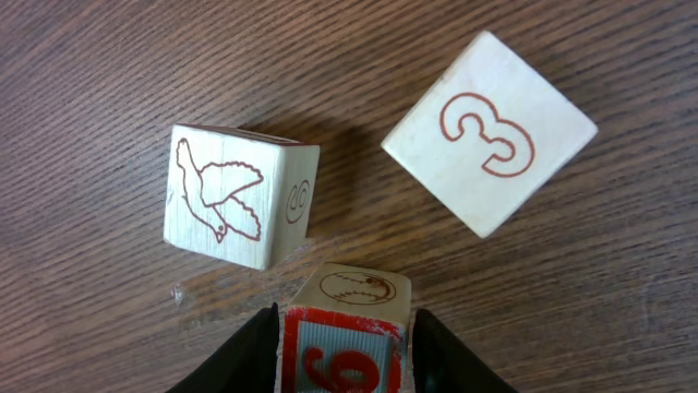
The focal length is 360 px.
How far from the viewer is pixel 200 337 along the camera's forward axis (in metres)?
0.127

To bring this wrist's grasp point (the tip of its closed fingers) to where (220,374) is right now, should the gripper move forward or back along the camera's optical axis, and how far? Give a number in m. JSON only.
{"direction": "back", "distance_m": 0.035}

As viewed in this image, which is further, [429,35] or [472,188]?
[429,35]

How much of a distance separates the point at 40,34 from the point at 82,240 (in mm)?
74

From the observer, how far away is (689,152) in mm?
88

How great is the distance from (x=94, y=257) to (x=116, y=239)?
0.013m

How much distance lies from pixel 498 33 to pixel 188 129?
0.082 m

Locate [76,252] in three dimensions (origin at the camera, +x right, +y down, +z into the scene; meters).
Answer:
(-0.102, 0.022, 0.133)

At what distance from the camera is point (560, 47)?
0.296 feet

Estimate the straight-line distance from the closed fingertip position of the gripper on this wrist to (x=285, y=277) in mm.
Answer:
30

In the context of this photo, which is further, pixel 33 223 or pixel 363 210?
pixel 33 223

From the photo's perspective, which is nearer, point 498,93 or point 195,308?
point 498,93

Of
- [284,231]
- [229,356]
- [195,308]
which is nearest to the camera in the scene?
[229,356]

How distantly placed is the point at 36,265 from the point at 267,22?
13.1 centimetres

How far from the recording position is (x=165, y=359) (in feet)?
0.432

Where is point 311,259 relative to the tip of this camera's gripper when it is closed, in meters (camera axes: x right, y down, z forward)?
(-0.011, -0.014, 0.018)

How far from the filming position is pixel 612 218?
9.4 cm

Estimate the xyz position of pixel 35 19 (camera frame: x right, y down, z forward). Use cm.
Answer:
(-10.7, -6.1, 12.1)

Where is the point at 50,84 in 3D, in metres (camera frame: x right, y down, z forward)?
(-0.104, -0.039, 0.124)

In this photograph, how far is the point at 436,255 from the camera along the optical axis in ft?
0.344

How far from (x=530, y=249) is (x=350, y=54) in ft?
0.247

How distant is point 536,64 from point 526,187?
42 mm

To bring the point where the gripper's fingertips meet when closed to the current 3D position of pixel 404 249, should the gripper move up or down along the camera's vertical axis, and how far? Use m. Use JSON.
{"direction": "up", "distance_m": 0.019}

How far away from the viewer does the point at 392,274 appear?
0.106m

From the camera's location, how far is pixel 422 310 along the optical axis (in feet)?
0.295

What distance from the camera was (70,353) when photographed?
0.463 feet

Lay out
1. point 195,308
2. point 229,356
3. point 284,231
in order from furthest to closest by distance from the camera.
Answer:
1. point 195,308
2. point 284,231
3. point 229,356
